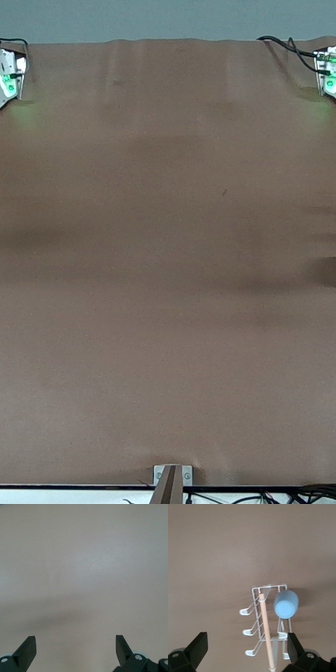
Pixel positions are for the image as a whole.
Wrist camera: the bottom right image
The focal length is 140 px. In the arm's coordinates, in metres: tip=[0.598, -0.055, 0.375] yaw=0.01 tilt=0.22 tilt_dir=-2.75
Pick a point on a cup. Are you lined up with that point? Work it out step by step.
Cup: pixel (286, 604)
Spot straight below the gripper: (273, 589)
Gap right in the image ~ 0.048 m
Gap up in the image ~ -0.013 m
Image right, in the arm's axes = (cos(yaw), sin(yaw)) = (cos(0.01), sin(0.01)) = (1.000, 0.010)
Image up, in the arm's axes = (-sin(yaw), cos(yaw)) = (-0.010, 1.000)
Move = gap right * image right + gap up * image up = 0.048 * (1.000, 0.010) + (-0.013) * (-0.010, 1.000) = (0.048, -0.013) m
Goal = tip + move = (0.598, -0.055) + (0.048, -0.013) = (0.646, -0.068) m
Length of the move = sqrt(0.048**2 + (-0.013)**2) = 0.050 m
Lined up (within 0.02 m)? 0.050 >= 0.02, so no
